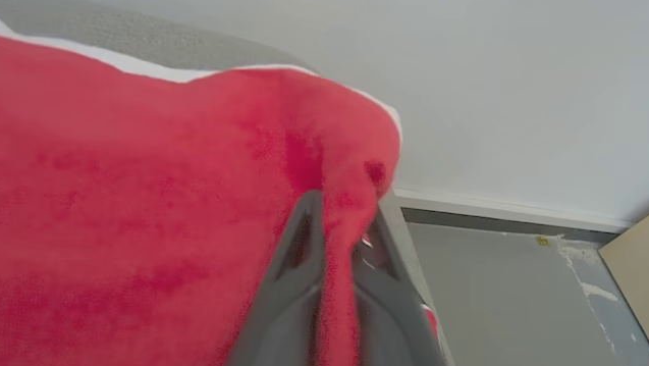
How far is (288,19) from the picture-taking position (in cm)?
45.8

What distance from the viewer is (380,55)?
50.8 cm

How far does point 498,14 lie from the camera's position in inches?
18.91

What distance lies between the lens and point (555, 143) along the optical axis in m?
0.634

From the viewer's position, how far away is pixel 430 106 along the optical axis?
57.6cm

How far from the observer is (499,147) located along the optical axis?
643mm
